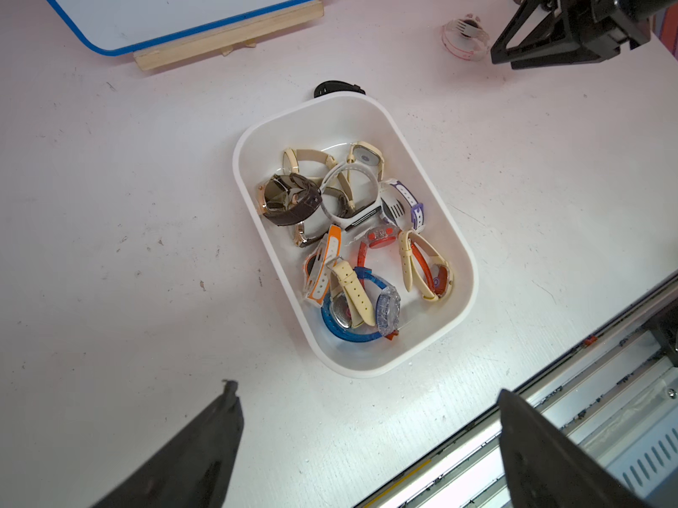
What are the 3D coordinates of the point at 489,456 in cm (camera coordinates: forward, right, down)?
(26.7, 14.7, 18.6)

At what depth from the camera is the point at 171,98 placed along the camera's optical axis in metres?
0.358

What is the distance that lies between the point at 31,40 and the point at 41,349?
0.343 metres

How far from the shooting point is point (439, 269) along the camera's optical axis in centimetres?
28.8

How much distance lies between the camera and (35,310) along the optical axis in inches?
11.58

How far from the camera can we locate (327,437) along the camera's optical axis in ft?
0.886

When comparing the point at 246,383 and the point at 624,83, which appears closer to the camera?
the point at 246,383

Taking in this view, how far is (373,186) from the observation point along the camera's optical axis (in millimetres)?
316

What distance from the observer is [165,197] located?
1.070 ft

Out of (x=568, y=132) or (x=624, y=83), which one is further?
(x=624, y=83)

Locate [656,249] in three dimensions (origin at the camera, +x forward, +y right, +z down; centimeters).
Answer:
(32.5, 40.6, -0.6)

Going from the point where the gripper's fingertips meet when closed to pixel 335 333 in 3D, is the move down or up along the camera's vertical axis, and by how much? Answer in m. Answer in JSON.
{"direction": "down", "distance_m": 0.023}

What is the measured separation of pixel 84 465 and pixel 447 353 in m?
0.335

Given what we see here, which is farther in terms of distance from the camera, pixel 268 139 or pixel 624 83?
pixel 624 83

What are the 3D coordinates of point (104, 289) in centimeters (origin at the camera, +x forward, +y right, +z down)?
(30.0, -22.5, 3.2)

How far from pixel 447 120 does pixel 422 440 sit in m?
0.353

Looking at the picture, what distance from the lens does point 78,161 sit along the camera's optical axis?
334mm

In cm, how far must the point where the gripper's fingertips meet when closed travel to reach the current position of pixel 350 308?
17.0

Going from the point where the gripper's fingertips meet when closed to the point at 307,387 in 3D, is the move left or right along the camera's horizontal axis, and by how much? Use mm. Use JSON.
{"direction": "left", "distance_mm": 38}

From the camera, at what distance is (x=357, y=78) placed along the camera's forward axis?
14.77 inches

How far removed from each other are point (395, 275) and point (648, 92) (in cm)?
49.1

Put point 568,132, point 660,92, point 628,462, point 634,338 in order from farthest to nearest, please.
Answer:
1. point 660,92
2. point 568,132
3. point 634,338
4. point 628,462

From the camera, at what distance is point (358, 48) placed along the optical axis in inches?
15.28

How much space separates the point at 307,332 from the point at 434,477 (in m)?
0.182

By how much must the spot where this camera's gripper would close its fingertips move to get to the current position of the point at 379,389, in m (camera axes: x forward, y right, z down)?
(0.186, 0.032, 0.077)

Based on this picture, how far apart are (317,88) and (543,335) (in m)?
0.378

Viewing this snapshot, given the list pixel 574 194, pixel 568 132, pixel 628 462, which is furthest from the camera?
pixel 568 132
